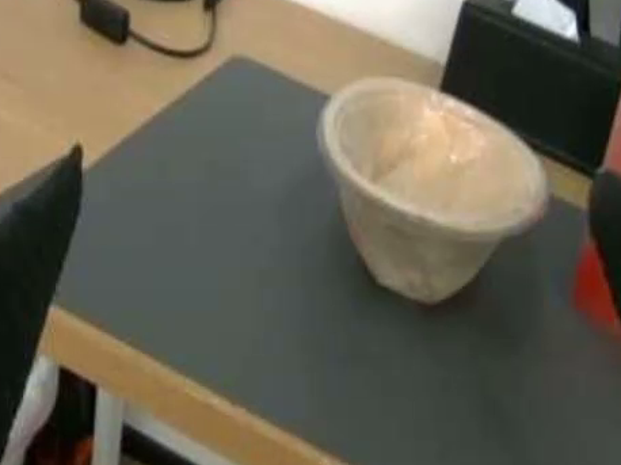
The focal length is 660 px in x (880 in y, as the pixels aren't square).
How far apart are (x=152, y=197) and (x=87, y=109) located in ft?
0.373

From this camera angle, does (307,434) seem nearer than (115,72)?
Yes

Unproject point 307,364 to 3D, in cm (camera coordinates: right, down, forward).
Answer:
(-0.2, 5.5, 37.6)

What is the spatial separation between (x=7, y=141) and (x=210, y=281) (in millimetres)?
176

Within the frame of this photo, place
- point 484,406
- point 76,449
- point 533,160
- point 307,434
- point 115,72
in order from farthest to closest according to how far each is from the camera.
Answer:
point 76,449 → point 115,72 → point 533,160 → point 484,406 → point 307,434

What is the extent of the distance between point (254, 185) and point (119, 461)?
37.13 inches

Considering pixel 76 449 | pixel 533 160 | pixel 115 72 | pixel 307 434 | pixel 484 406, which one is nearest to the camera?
pixel 307 434

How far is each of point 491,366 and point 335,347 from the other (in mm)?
102

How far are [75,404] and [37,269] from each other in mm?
1226

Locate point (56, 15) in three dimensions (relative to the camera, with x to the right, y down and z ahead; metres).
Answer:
(-0.255, -0.163, 0.643)

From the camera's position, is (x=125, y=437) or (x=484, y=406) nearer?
(x=484, y=406)

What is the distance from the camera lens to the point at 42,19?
627mm

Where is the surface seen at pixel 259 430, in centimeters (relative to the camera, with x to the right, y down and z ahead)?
(-2.6, 7.5, 33.9)

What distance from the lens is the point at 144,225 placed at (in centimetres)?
42.7

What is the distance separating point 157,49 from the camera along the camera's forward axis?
63.7cm

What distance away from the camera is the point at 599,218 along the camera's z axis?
0.413 feet

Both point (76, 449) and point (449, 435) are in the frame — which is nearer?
point (449, 435)

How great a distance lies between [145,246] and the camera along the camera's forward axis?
1.357ft

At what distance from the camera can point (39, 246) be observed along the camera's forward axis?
4.33 inches

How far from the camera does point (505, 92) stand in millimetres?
728

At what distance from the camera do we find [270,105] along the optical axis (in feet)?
2.039

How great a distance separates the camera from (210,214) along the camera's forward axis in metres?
0.459

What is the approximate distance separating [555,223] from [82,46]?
44.9cm
